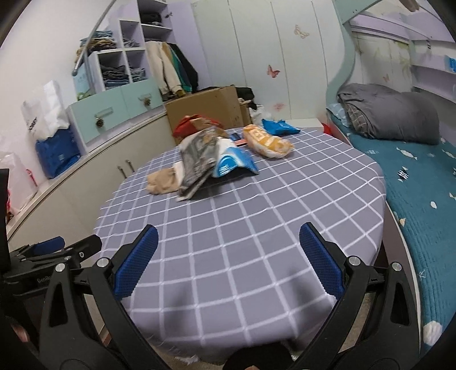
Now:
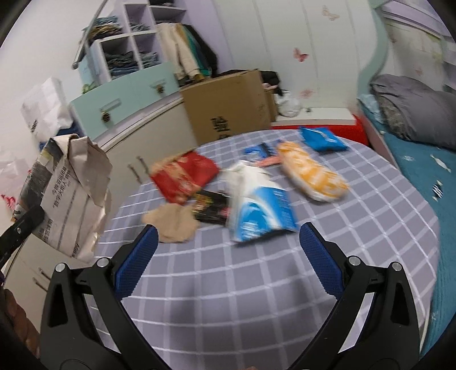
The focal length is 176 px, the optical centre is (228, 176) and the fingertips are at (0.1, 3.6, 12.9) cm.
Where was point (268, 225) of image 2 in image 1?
[235, 164]
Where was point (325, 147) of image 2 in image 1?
[281, 131]
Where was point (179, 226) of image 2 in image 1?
[174, 182]
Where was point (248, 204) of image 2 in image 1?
[223, 157]
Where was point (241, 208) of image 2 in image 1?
[219, 161]
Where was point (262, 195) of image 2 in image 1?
[231, 150]
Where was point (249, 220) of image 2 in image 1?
[224, 165]
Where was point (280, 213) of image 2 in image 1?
[244, 159]
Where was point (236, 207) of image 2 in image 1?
[215, 162]
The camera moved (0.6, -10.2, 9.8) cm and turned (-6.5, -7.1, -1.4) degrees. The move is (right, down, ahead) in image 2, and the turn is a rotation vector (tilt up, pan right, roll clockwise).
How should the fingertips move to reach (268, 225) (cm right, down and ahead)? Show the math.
In image 1: (235, 164)
Lens distortion: small
With the camera's turn undone = (235, 164) rotated by (6.5, 7.1, 1.4) degrees = (258, 144)
Shift in y = 144 - 225 = -81 px
Pixels from centre = 144 - 176 = -32 px
Depth = (focal length * move down - pixels from centre * move ahead) / shift = (176 * (-10.2) - (-32) * 9.8) / (-81) = (-1795.2 - (-313.6)) / (-81) = -1481.6 / (-81) = 18.3 cm
Right of the camera ~ 4.4 cm
Down from the camera ~ 5.4 cm
Offset = (right, down, depth) - fingertips = (4.4, 5.4, 18.3) - (0.1, 3.6, 12.9) = (4.3, 1.8, 5.4) cm
Between the fingers? no
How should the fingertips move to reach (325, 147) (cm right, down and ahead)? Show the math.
In image 1: (281, 131)
Lens distortion: significant, but it mostly cancels in the depth
With the camera's turn undone = (281, 131) rotated by (6.5, 7.1, 1.4) degrees = (310, 108)
Shift in y = 108 - 147 = -39 px
Pixels from centre = 108 - 176 = -68 px
Depth = (focal length * move down - pixels from centre * move ahead) / shift = (176 * (-10.2) - (-68) * 9.8) / (-39) = (-1795.2 - (-666.4)) / (-39) = -1128.8 / (-39) = 28.9 cm
Right of the camera ~ 18.1 cm
Down from the camera ~ -5.3 cm
Offset = (right, down, depth) - fingertips = (18.1, -5.3, 28.9) - (0.1, 3.6, 12.9) = (18.0, -8.9, 16.0) cm
Between the fingers? no
